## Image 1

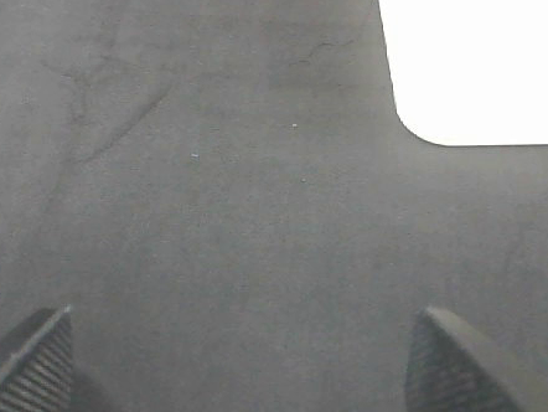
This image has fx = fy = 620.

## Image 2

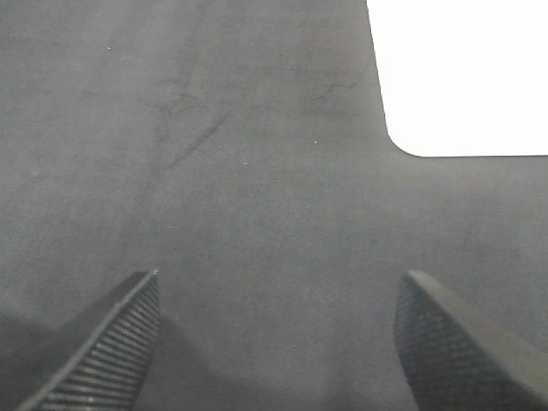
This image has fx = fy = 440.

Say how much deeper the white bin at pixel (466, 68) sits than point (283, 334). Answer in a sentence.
Depth difference is 13.5 cm.
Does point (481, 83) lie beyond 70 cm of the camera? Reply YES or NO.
NO.
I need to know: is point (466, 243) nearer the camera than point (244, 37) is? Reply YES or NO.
YES.
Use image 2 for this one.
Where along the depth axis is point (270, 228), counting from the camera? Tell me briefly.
Depth: 36.8 cm.
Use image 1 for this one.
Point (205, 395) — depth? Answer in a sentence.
The depth is 32.2 cm.
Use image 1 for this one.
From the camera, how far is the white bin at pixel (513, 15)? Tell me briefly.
Around 47.4 cm.
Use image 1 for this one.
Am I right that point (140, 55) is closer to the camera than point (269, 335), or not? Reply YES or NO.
NO.
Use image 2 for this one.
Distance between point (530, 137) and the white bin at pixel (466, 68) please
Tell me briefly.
Close to 10.3 cm.
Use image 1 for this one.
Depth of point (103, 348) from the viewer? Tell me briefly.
About 33.4 cm from the camera.
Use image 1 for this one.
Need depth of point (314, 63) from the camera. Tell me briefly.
Depth: 44.9 cm.
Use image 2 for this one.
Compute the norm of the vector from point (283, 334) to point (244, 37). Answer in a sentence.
It's about 34.3 cm.
